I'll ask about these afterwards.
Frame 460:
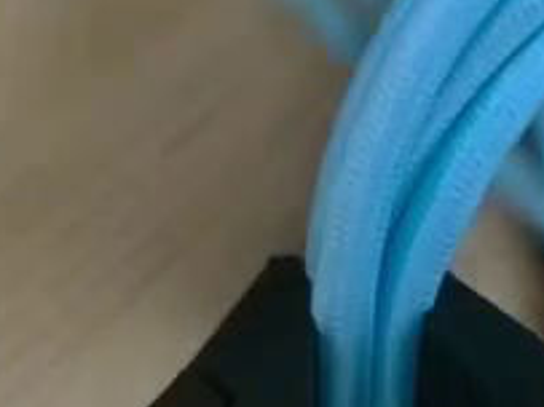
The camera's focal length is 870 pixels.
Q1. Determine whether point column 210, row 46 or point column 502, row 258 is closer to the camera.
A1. point column 210, row 46

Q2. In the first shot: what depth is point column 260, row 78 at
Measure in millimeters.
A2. 103 mm

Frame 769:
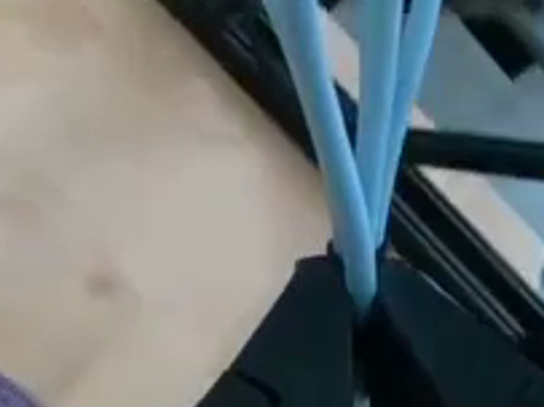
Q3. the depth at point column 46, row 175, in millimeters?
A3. 468 mm

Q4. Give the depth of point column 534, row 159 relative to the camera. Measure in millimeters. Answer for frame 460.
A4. 115 mm

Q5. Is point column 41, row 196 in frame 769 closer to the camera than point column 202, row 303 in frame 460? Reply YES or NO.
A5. NO

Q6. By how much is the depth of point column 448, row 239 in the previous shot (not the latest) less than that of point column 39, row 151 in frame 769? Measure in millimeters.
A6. 382 mm

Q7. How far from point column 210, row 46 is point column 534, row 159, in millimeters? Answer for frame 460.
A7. 46 mm

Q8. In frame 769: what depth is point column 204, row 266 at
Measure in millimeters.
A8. 509 mm

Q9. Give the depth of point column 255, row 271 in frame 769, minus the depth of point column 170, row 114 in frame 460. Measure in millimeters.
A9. 432 mm

